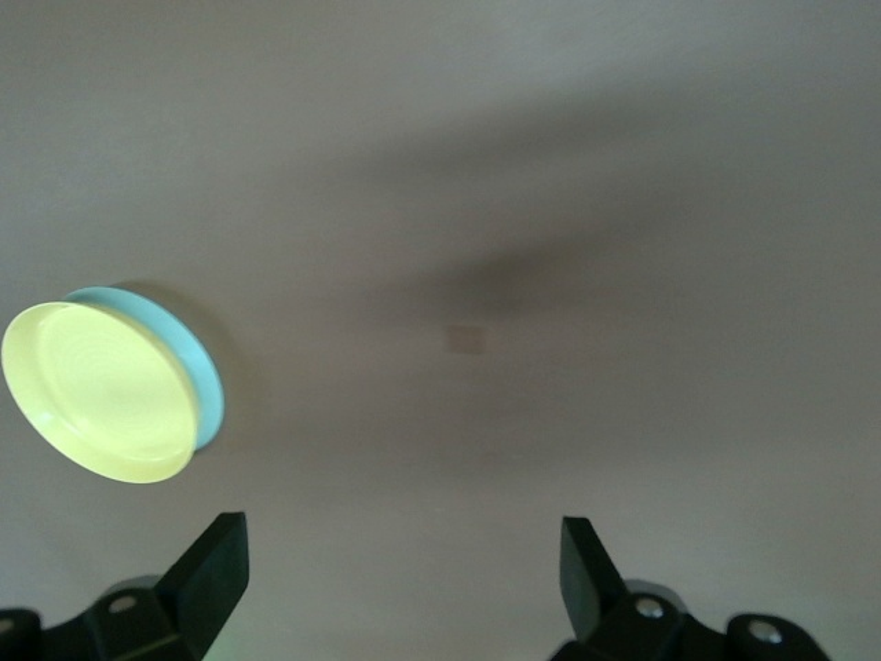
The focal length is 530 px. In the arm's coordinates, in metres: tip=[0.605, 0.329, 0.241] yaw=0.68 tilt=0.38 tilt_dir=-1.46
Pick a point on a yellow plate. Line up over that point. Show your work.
Yellow plate: at (95, 390)
Going straight down, the gripper lands at: (498, 273)
Error right in the picture ~ -0.365 m
Error up in the picture ~ -0.130 m
Picture right, in the arm's axes = (cos(yaw), sin(yaw)) = (cos(0.68), sin(0.68)) = (0.778, 0.629)
Picture up, in the arm's axes = (-sin(yaw), cos(yaw)) = (-0.629, 0.778)
Move = error right * picture right + error up * picture up = -0.365 * (0.778, 0.629) + (-0.130) * (-0.629, 0.778) = (-0.202, -0.331) m
Target = tip + move = (0.605, 0.329) + (-0.202, -0.331) = (0.403, -0.002) m
Length of the move = sqrt((-0.202)**2 + (-0.331)**2) = 0.388 m
Lined up already (within 0.02 m)? 0.388 >= 0.02, so no
